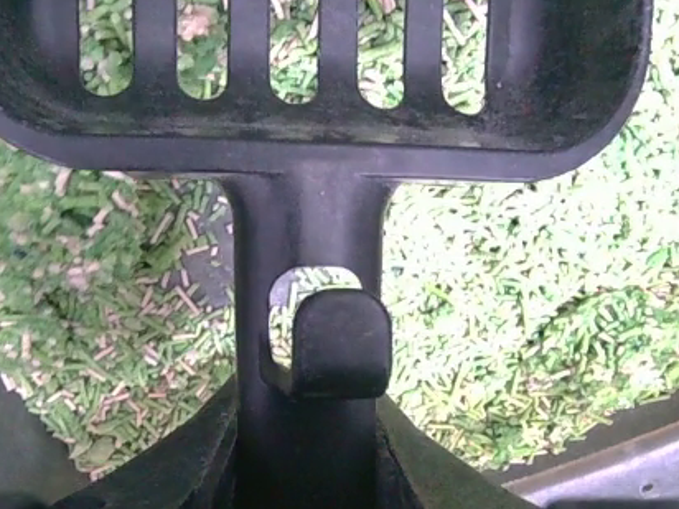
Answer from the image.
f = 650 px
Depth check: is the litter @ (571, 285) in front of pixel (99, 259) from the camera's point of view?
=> no
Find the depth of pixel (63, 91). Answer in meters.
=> 0.105 m
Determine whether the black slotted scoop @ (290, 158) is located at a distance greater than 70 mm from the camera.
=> yes
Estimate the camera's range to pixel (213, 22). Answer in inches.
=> 5.2 in
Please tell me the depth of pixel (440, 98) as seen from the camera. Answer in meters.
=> 0.117 m
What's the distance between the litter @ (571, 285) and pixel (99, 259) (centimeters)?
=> 12.8 cm
